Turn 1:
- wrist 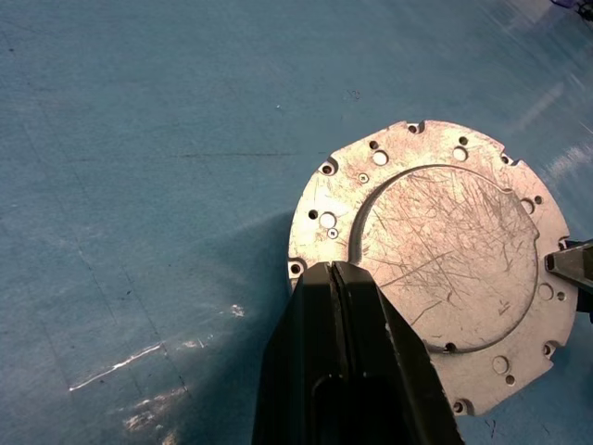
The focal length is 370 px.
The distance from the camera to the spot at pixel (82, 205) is 12.7 cm.
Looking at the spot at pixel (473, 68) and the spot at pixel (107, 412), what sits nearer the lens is the spot at pixel (107, 412).
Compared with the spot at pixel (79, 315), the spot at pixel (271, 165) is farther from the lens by 6.2 cm.
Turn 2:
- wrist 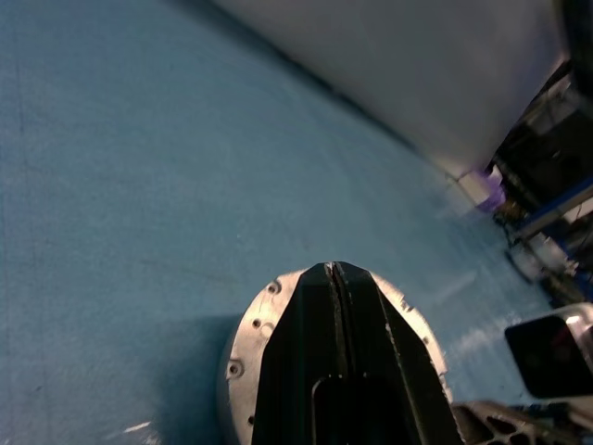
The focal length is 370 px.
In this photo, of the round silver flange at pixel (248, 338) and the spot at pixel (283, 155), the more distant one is the spot at pixel (283, 155).
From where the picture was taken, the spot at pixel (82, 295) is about 13.3 cm away.
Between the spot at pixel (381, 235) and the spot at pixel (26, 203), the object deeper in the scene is the spot at pixel (381, 235).
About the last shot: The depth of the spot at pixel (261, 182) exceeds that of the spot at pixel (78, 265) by 11.0 cm.
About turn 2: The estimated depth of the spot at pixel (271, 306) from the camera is 14.4 cm.
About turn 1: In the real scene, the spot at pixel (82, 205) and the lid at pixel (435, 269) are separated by 12.0 cm, point to point.
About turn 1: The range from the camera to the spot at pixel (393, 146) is 12.2 cm.
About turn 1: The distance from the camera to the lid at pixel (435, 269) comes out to 11.0 cm.
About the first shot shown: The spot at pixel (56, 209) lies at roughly 12.3 cm from the camera.
